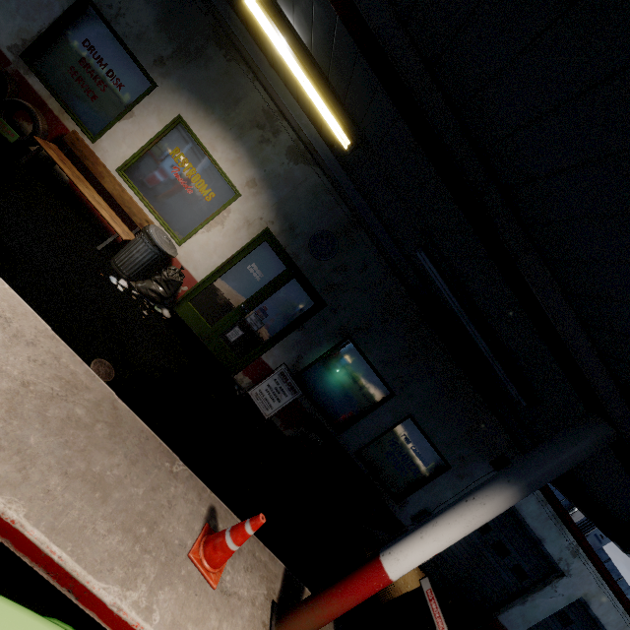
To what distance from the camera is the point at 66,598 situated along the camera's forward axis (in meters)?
2.25

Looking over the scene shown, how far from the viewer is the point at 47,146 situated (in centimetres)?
529

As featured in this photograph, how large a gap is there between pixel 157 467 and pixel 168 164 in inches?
205

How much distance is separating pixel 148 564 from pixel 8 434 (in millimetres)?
1534

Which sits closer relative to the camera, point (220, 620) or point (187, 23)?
point (220, 620)

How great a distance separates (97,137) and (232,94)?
2565mm

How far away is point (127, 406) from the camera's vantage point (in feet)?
12.6

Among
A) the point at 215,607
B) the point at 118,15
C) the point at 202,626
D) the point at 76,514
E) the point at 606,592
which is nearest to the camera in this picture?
the point at 76,514

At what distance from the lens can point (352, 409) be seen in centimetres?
700

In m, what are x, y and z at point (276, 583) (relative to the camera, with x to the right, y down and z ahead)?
(-0.46, 3.18, 3.74)

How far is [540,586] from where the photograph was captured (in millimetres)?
9344

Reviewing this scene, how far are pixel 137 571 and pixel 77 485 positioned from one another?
0.85 metres

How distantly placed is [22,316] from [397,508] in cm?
798

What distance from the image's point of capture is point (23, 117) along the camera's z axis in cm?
562

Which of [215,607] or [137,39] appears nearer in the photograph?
[215,607]

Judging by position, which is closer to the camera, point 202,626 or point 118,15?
point 202,626

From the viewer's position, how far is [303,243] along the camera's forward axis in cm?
621

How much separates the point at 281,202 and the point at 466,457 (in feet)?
22.8

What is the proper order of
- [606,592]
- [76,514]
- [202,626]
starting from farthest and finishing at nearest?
1. [606,592]
2. [202,626]
3. [76,514]

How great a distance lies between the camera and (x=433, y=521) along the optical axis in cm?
313

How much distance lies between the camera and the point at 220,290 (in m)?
6.44

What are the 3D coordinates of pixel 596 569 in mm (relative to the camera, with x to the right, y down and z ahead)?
(8148, 7378, 9133)

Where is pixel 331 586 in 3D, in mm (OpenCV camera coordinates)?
(168, 2810, 3264)
